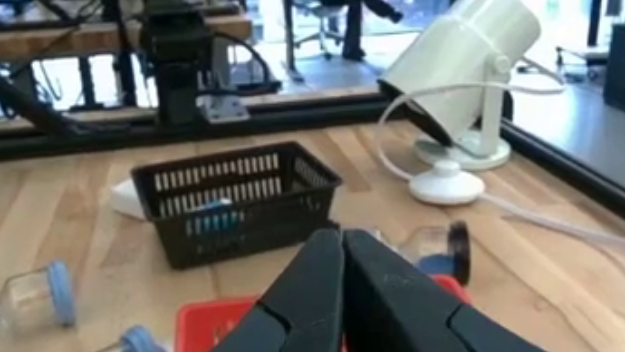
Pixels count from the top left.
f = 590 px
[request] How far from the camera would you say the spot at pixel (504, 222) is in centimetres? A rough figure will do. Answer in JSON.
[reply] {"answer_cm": 51}
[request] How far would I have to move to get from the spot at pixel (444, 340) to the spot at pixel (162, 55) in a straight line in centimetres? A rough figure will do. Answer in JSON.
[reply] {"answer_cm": 65}
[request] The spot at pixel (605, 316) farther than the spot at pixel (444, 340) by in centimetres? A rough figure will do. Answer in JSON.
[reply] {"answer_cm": 32}
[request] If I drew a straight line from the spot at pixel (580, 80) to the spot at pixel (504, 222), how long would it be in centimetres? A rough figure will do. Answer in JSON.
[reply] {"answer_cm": 374}
